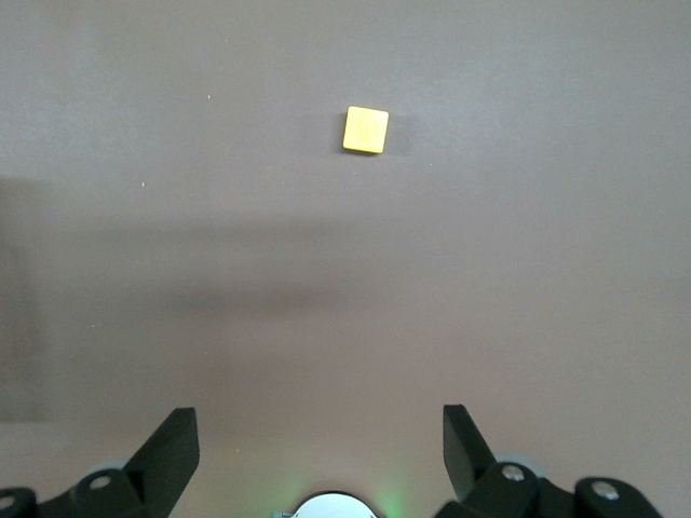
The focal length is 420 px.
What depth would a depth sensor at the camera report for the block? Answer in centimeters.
51.8 centimeters or so.
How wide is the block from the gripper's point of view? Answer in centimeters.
About 5.4 centimeters, judging by the image.
